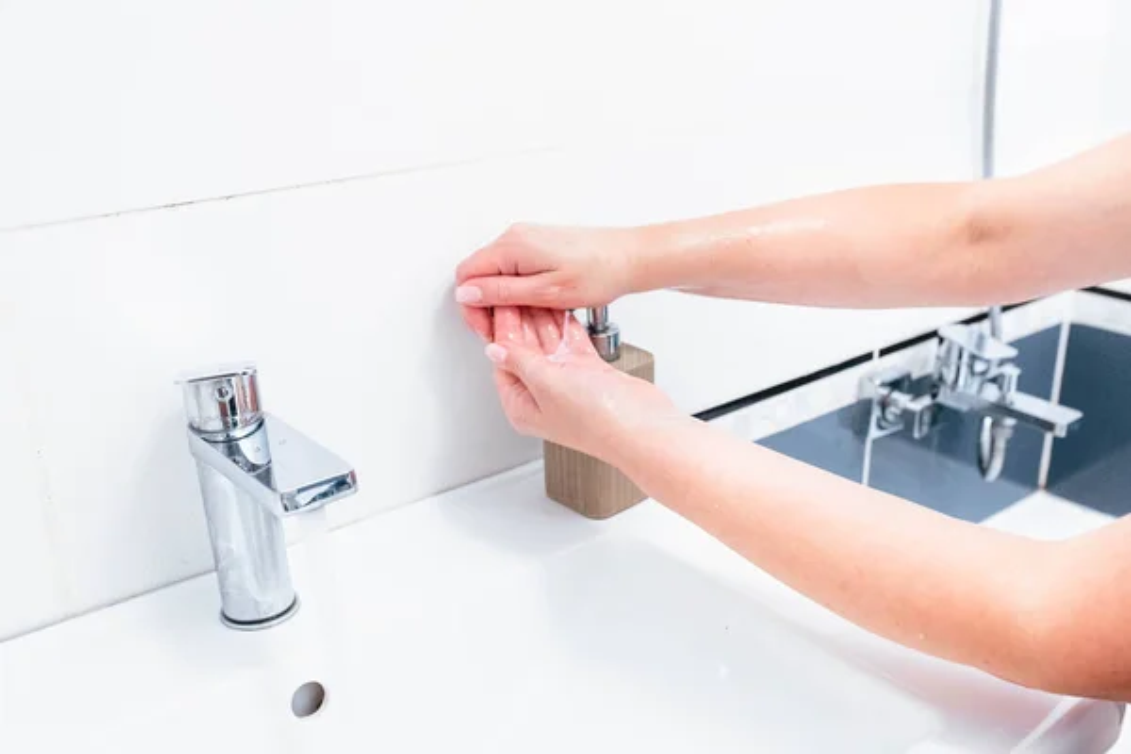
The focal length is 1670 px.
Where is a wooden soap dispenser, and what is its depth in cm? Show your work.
Pixel: (592, 472)
Edge pixels: (583, 515), (607, 308)
Span in the image = sqrt((607 - 583)^2 + (515 - 308)^2) = 208 px
True span ≈ 14.5 cm
Depth = focal length * true span / span in the image = 1670 * 14.5 / 208 = 116.4 cm
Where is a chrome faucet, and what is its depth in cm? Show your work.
Pixel: (253, 491)
Edge pixels: (236, 366), (274, 624)
Span in the image = sqrt((274 - 236)^2 + (624 - 366)^2) = 261 px
True span ≈ 15.5 cm
Depth = focal length * true span / span in the image = 1670 * 15.5 / 261 = 99.2 cm
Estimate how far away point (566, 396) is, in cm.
106.5
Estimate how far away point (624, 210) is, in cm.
120.8
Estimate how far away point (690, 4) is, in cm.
119.6
